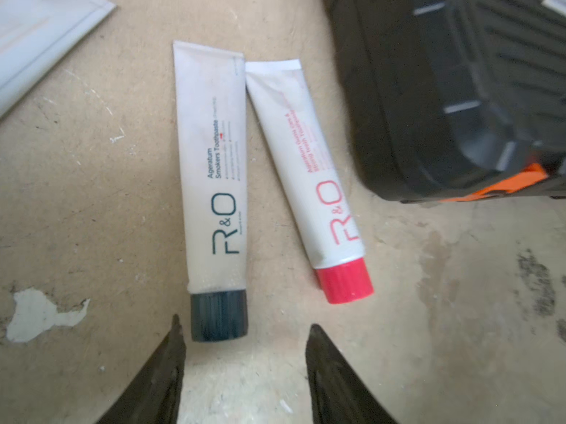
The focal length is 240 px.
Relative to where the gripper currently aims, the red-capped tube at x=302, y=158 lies 3.3 centimetres right and 4.3 centimetres up.
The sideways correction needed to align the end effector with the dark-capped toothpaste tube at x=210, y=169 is 2.1 centimetres left.
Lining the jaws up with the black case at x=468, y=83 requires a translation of 11.2 centimetres right and 8.3 centimetres up.
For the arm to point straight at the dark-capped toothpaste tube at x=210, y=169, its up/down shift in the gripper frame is 4.5 centimetres up.
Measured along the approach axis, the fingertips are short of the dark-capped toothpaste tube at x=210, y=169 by 6.0 centimetres.
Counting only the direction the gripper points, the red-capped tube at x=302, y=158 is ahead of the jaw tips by 8.4 centimetres.
